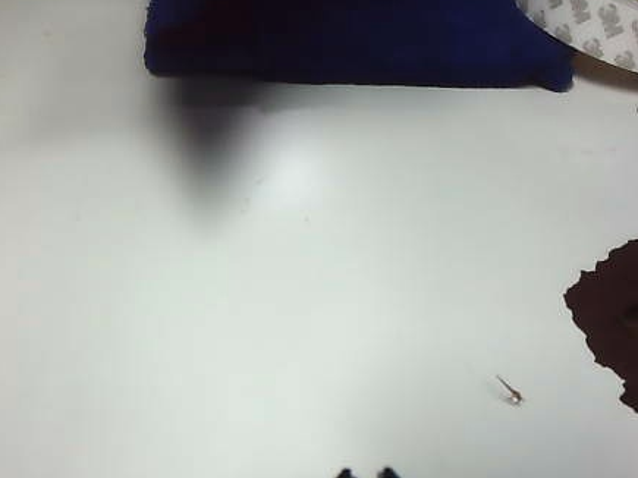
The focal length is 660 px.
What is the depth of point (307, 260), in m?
0.22
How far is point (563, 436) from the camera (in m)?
0.18
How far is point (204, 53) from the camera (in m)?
0.31
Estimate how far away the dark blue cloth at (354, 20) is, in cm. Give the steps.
Physical size ≈ 18.9 cm
Endpoints: (149, 15), (534, 26)
Size in the image = sqrt((534 - 149)^2 + (26 - 15)^2) = 385 px
Depth = focal length * physical size / size in the image = 660 * 18.9 / 385 = 32.4 cm
